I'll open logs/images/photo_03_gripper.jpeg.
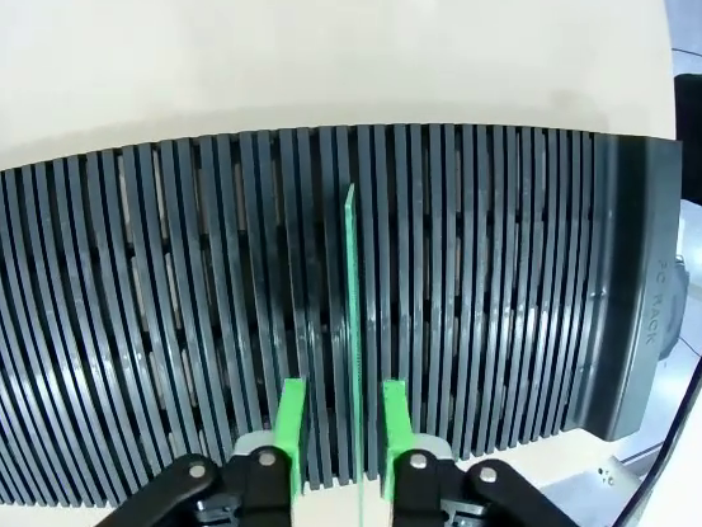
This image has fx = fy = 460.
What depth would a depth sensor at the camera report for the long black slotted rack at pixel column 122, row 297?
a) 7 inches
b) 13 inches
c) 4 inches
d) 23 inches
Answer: a
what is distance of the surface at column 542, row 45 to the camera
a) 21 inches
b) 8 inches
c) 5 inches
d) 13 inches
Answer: b
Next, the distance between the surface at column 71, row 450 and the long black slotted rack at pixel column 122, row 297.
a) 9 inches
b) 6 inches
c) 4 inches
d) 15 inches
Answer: c
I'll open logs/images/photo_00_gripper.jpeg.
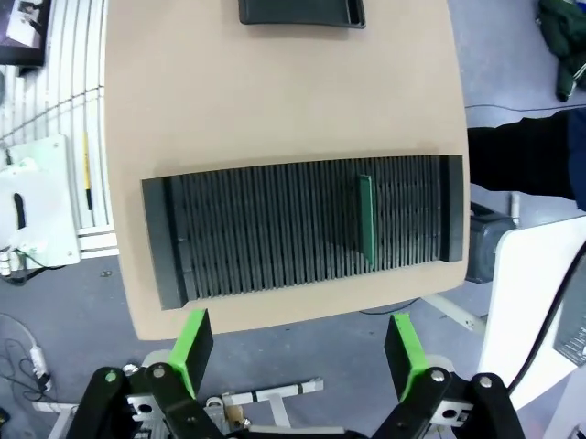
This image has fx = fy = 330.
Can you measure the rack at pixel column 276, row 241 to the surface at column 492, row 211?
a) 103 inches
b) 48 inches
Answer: b
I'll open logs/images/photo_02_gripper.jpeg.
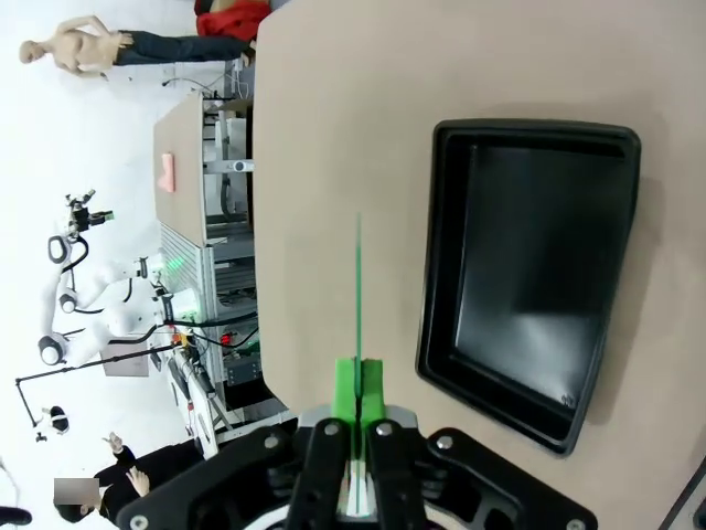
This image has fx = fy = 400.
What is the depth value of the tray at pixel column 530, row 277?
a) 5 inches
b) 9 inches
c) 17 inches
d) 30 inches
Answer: b
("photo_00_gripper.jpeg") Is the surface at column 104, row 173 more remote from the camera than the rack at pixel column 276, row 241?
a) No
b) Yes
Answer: b
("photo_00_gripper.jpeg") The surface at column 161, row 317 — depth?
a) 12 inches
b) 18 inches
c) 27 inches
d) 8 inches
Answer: b
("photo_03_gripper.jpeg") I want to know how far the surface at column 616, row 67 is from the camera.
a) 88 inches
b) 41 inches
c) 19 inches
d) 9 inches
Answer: d
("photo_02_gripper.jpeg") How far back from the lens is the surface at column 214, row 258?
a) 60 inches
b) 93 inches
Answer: a
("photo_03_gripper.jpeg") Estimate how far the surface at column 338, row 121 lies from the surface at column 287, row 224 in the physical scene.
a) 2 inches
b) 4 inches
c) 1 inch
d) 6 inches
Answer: a
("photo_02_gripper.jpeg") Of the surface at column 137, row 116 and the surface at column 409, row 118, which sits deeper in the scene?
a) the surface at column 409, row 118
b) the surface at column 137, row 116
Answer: b
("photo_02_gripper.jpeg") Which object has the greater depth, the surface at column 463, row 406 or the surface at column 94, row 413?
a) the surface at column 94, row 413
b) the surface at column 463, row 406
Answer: a
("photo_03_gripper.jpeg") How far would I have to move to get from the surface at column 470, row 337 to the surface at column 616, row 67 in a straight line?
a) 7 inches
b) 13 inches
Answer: a
